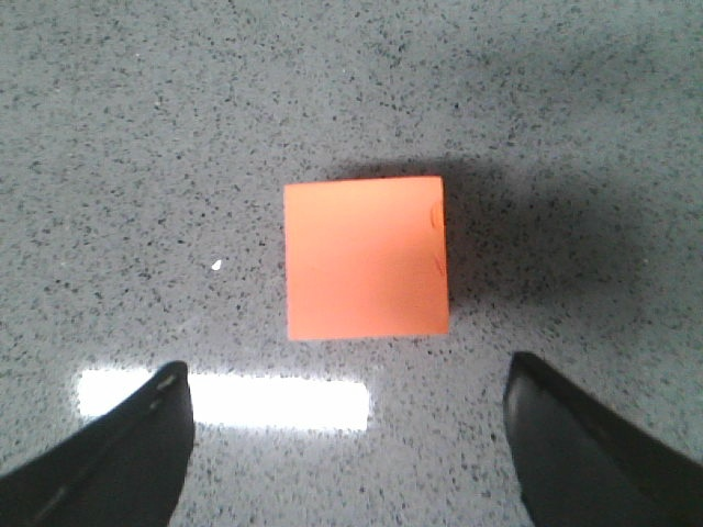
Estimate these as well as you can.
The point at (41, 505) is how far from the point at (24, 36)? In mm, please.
289 millimetres
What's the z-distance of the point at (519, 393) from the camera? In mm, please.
109 millimetres
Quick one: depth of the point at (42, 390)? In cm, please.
27.5 centimetres
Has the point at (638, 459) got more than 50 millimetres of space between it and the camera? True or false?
true
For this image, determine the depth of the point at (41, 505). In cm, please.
6.6 centimetres
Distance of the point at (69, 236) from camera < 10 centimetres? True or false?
false
